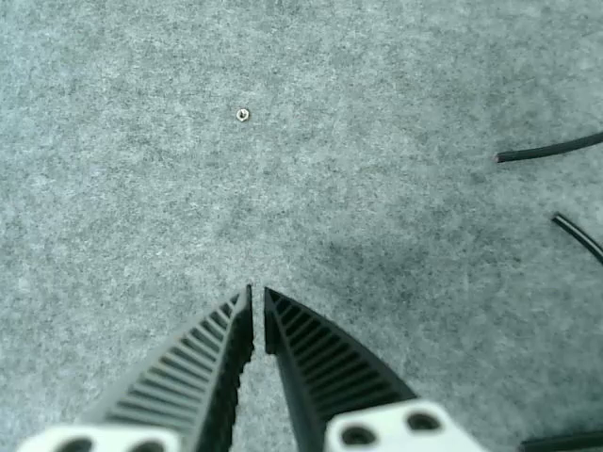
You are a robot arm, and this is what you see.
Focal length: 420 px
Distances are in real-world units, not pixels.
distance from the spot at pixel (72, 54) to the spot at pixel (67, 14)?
2.1 centimeters
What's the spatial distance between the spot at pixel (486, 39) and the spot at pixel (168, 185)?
15.1 centimeters
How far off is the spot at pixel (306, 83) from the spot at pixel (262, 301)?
9.6 centimeters
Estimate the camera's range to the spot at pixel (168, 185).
18.4 centimeters
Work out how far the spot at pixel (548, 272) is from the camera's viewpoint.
16.7 centimeters
